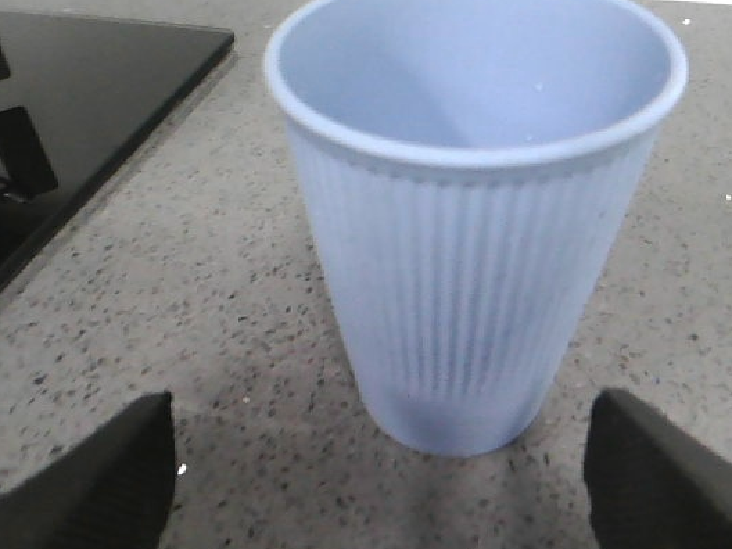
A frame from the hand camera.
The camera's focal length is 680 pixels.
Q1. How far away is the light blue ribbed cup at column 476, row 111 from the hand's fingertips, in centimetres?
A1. approx. 10.2 cm

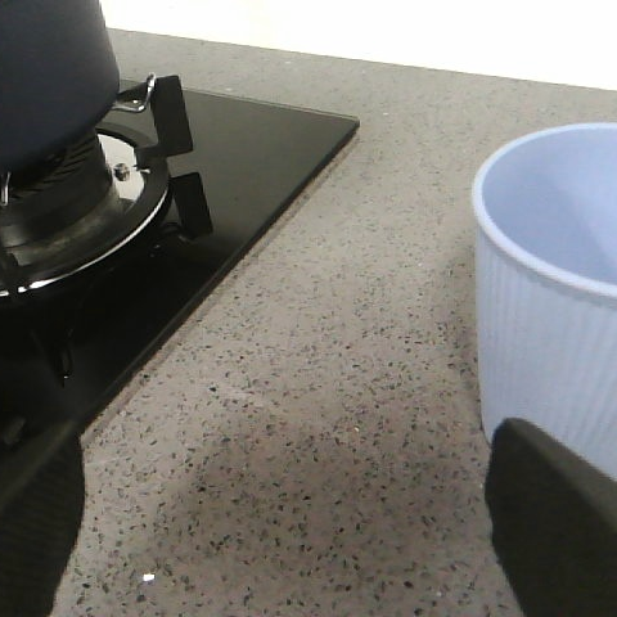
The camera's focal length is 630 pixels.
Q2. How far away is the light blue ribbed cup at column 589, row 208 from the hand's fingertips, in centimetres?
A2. approx. 14.7 cm

